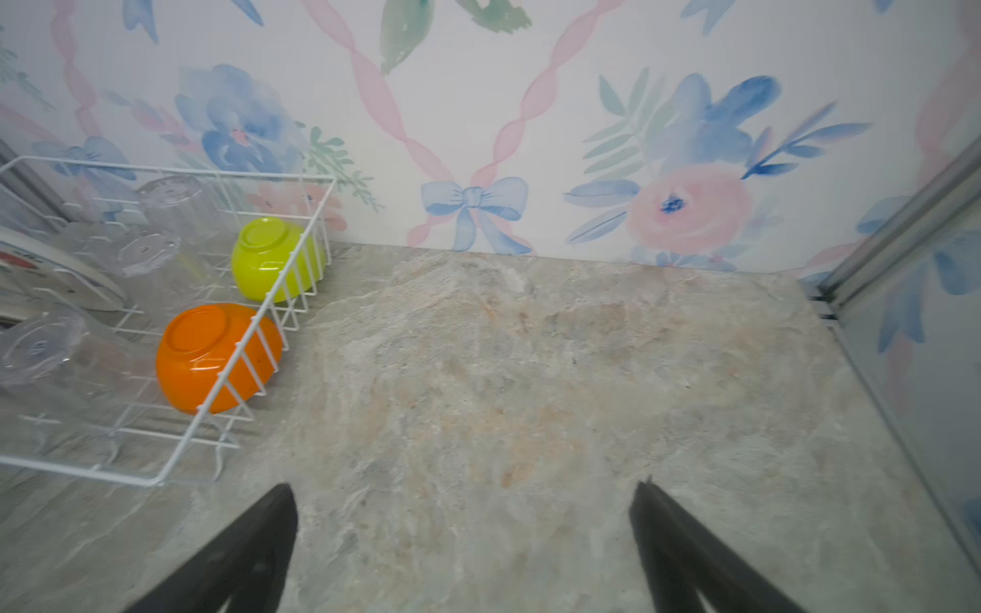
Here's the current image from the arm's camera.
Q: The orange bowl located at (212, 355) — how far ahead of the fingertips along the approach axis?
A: The orange bowl located at (212, 355) is 0.212 metres ahead.
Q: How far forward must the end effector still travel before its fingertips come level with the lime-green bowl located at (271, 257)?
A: About 0.326 metres.
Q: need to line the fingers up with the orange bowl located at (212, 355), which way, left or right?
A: Left, judging by the image.
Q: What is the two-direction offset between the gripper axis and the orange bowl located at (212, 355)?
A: The in-plane displacement from the gripper axis to the orange bowl located at (212, 355) amounts to 0.233 metres left and 0.097 metres down.
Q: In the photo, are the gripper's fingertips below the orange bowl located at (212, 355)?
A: Yes.
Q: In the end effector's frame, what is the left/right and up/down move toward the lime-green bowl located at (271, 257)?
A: In the gripper's own frame, pointing the fingers straight at the lime-green bowl located at (271, 257) calls for a shift of 0.220 metres left and 0.045 metres down.
